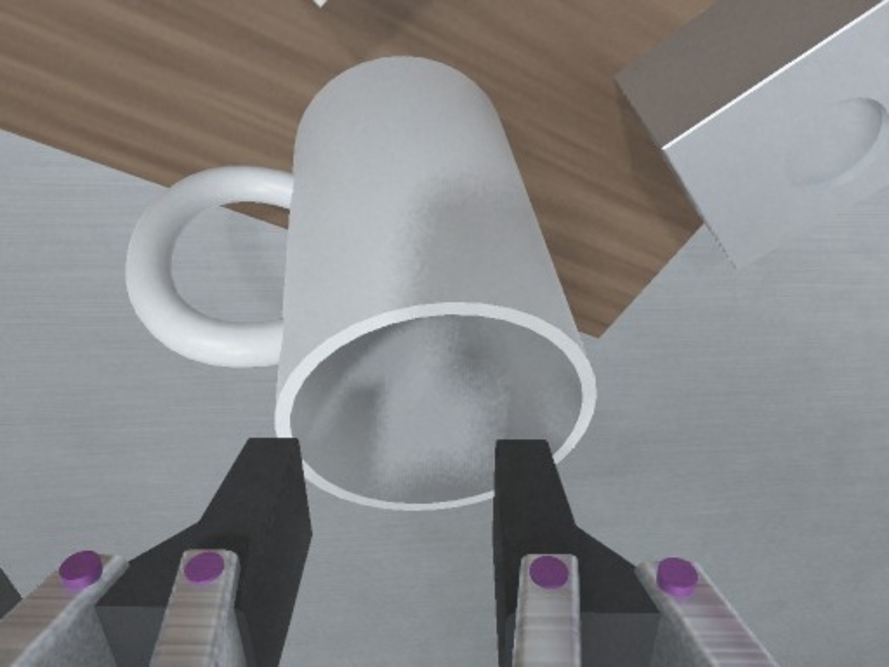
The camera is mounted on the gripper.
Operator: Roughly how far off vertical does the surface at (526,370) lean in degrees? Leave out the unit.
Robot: 0
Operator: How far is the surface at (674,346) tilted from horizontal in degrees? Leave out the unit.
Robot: 0
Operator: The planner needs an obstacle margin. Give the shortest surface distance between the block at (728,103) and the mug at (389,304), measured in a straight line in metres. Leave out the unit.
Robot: 0.037
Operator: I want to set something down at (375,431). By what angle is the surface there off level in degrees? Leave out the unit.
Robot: 90
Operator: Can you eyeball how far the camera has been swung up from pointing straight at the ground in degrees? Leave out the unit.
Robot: 45
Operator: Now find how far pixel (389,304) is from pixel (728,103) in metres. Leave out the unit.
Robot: 0.110
